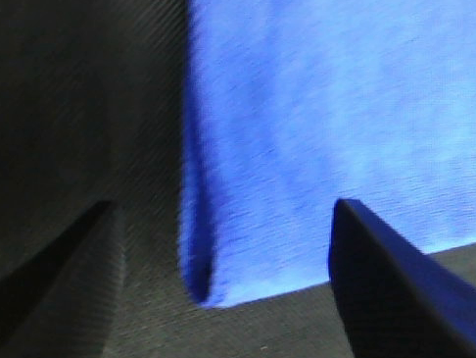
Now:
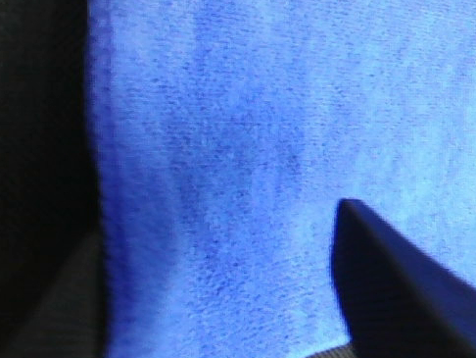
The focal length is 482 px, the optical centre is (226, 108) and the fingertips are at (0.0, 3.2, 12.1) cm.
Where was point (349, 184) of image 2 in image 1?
[396, 131]
